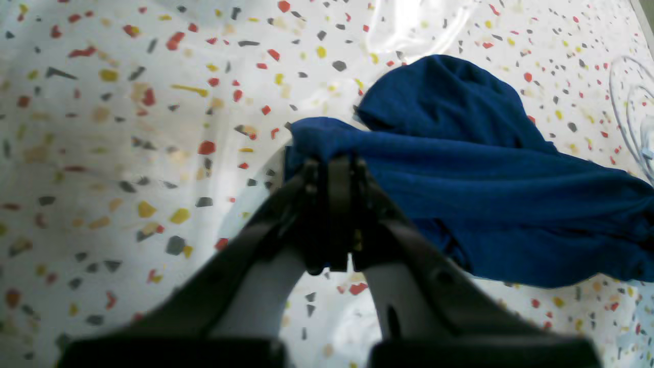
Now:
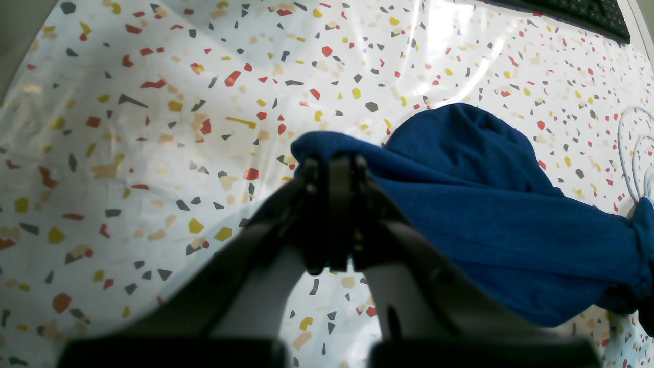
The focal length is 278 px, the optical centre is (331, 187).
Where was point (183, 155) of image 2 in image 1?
[123, 131]
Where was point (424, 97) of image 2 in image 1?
[398, 52]
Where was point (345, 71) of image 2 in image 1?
[306, 28]
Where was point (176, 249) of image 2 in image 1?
[125, 237]
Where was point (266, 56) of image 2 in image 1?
[213, 15]
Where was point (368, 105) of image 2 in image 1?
[335, 64]
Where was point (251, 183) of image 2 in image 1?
[207, 157]
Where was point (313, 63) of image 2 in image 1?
[270, 20]
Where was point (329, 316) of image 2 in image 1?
[307, 297]
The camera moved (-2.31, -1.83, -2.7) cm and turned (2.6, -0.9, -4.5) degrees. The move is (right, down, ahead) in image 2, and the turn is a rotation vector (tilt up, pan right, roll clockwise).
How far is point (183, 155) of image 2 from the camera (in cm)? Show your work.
Match in image 1: (123, 131)
Lens distortion: small
Corrected for the turn = (123, 131) rotated by (-2.6, 0.9, 4.5) degrees = (136, 129)
Parallax in x = 136 - 183 = -47 px
Pixels from centre = 136 - 331 = -195 px
Depth = (focal length × move right - pixels from centre × move ahead) / parallax = (278 × (-2.31) - (-195) × (-2.7)) / (-47) = (-642.18 - 526.5) / (-47) = -1168.68 / (-47) = 24.9 cm
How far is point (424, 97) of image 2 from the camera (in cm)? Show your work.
Match in image 1: (398, 52)
Lens distortion: small
Corrected for the turn = (398, 52) rotated by (-2.6, 0.9, 4.5) degrees = (411, 72)
Parallax in y = 72 - 97 = -25 px
Pixels from centre = 72 - 187 = -115 px
Depth = (focal length × move down - pixels from centre × move ahead) / parallax = (278 × (-1.83) - (-115) × (-2.7)) / (-25) = (-508.74 - 310.5) / (-25) = -819.24 / (-25) = 32.8 cm
